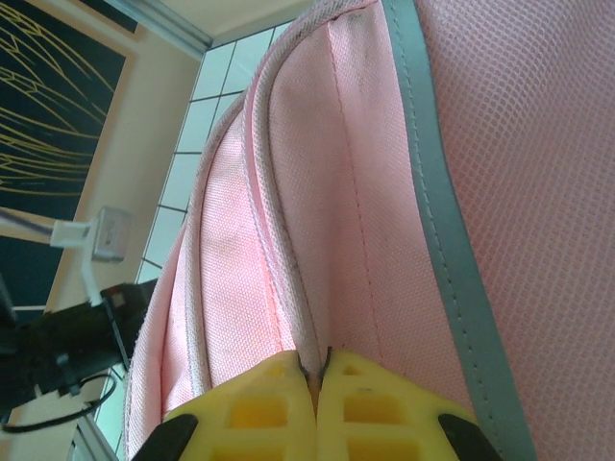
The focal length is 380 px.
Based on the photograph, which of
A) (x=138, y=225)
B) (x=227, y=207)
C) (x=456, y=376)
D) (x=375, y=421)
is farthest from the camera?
(x=138, y=225)

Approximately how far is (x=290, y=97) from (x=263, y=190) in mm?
32

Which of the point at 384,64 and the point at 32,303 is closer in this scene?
the point at 384,64

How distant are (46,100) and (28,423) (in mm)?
543

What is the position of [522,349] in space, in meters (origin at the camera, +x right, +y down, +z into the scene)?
(0.059, 0.031, 0.103)

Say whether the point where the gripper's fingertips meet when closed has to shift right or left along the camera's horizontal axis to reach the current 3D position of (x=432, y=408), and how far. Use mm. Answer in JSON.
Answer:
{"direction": "right", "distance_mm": 19}

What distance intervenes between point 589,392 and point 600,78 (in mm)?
87

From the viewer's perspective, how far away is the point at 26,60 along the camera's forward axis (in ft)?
1.869

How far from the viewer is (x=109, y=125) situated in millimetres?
659

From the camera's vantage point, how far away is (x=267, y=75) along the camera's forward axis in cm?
10.7

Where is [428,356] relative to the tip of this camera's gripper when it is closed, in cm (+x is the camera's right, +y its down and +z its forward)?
(3.1, -0.1, 1.0)

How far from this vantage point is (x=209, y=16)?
2.130ft

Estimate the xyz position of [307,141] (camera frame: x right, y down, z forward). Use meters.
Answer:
(0.000, -0.027, 0.109)

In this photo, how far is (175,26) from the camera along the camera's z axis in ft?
2.259

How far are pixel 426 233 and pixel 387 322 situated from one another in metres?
0.028

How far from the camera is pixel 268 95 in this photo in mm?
105

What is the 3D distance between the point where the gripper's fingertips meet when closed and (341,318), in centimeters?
1.8

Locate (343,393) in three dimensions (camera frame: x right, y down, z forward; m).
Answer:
(0.007, 0.029, 0.070)

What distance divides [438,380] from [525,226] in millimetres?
50

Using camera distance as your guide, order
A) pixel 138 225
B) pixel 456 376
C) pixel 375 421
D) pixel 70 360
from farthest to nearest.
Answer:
1. pixel 138 225
2. pixel 70 360
3. pixel 456 376
4. pixel 375 421

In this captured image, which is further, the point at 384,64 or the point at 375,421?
the point at 384,64

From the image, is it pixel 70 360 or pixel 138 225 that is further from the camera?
pixel 138 225

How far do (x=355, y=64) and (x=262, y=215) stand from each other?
0.202ft

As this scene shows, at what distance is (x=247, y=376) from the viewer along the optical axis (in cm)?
7.7

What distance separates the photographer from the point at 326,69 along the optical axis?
0.392 feet

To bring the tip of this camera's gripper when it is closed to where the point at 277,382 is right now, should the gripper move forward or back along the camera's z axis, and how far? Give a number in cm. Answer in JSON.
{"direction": "back", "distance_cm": 1.9}

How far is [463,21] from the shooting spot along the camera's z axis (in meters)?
0.115
